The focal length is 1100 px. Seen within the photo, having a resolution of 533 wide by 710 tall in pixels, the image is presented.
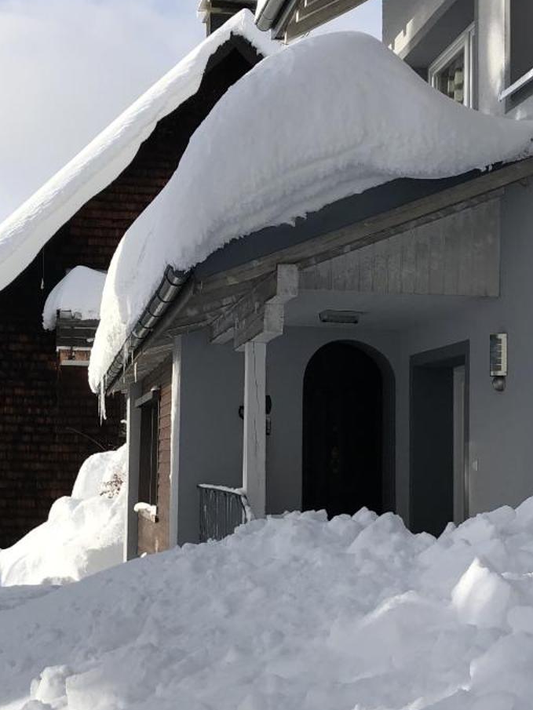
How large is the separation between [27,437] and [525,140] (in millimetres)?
11001

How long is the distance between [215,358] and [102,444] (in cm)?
733

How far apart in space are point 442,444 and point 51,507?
803 cm

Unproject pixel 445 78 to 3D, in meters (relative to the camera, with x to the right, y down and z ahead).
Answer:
(1.60, -2.49, 10.20)

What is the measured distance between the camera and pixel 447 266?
8.00 m

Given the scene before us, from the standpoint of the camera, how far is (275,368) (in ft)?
32.5

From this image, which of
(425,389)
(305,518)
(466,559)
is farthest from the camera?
(425,389)

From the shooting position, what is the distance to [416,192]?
7210 mm

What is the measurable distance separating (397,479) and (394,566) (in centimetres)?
536

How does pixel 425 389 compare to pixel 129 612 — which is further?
pixel 425 389

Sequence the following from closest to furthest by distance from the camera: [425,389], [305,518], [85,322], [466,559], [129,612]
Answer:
1. [466,559]
2. [129,612]
3. [305,518]
4. [425,389]
5. [85,322]

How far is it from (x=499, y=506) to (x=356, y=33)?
344cm

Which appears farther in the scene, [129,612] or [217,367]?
[217,367]

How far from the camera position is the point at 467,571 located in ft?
12.5

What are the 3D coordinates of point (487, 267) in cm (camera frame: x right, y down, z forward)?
(157, -62, 803)

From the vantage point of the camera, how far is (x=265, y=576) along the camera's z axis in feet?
17.2

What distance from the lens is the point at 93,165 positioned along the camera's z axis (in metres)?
16.1

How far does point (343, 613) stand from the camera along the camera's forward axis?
4122mm

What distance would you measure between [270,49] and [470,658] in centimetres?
1491

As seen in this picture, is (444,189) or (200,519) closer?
(444,189)

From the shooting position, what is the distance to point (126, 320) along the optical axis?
347 inches

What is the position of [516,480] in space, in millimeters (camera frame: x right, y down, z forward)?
(1715, 872, 7777)

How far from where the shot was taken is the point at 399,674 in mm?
3382
